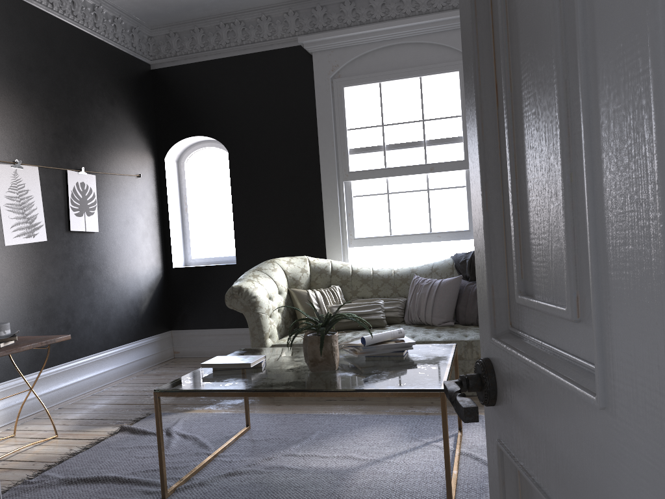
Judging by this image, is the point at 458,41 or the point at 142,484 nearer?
the point at 142,484

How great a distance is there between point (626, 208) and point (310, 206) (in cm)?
602

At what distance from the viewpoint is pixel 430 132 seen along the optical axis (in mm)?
5998

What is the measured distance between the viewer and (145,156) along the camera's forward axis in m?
6.66

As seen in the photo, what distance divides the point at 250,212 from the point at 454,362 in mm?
3710

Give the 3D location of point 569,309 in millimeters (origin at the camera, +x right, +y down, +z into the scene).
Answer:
(261, 53, 634)

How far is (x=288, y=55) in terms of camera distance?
6.44 metres

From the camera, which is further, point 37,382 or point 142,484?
point 37,382

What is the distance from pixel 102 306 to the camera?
5772mm

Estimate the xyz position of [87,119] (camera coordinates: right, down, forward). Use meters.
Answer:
(-2.43, -1.41, 5.72)

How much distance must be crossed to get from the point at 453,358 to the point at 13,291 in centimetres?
362

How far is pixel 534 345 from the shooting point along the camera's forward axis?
0.78 metres

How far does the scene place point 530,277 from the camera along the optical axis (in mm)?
787

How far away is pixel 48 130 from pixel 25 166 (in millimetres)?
469

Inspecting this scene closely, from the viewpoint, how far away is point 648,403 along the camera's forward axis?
465mm

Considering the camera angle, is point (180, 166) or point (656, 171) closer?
point (656, 171)

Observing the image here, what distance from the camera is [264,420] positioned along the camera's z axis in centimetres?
413

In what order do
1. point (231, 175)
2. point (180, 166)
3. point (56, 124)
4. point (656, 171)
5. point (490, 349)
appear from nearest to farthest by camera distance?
1. point (656, 171)
2. point (490, 349)
3. point (56, 124)
4. point (231, 175)
5. point (180, 166)

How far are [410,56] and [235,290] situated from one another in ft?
10.1

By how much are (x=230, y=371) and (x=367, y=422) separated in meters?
1.19

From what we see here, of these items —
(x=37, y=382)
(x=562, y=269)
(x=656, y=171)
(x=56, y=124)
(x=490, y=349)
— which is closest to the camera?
(x=656, y=171)

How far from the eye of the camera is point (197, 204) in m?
7.18

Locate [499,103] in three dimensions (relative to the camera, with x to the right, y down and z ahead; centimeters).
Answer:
(25, -24, 86)
